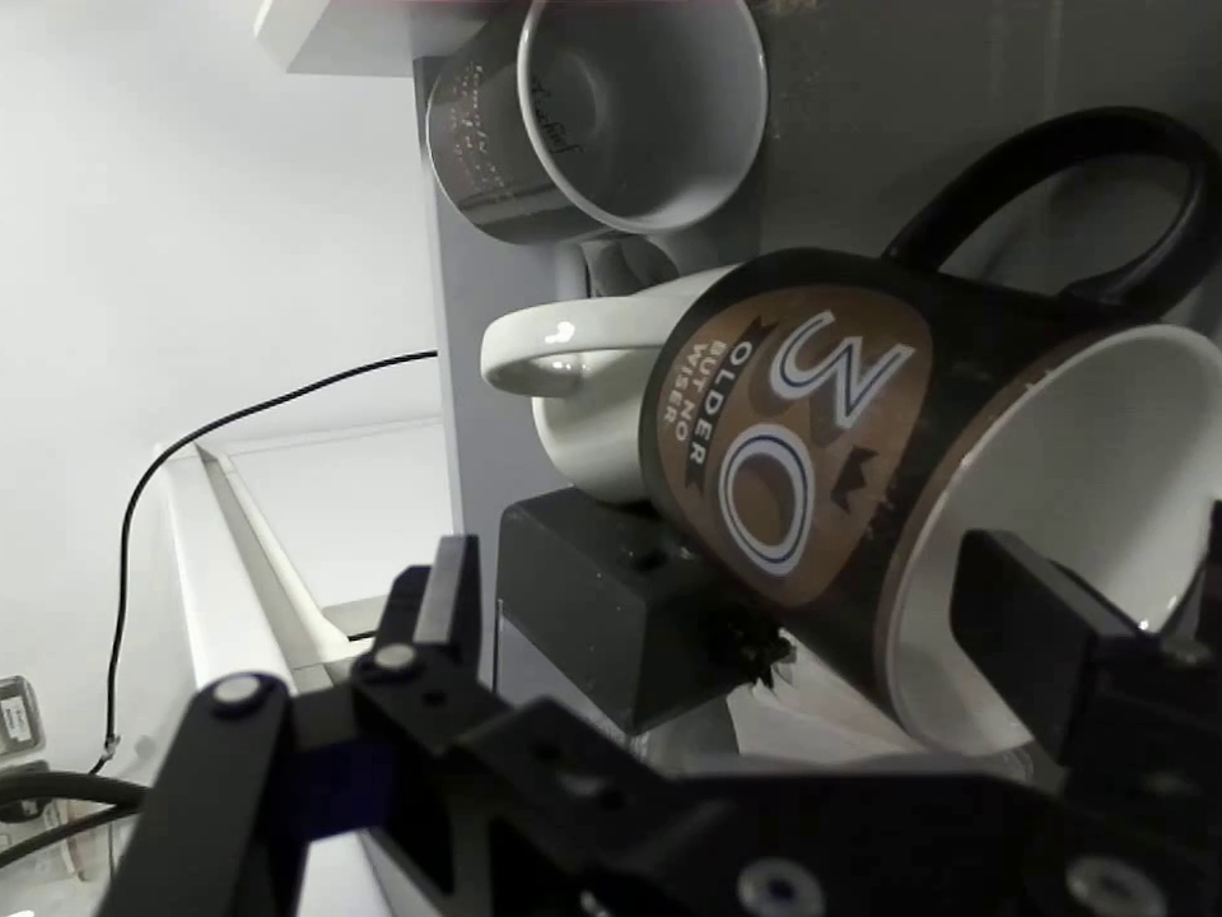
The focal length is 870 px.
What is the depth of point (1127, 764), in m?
0.088
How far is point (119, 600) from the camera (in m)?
0.962
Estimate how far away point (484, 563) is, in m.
0.439
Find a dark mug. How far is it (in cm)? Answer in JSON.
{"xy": [896, 405], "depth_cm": 15.4}
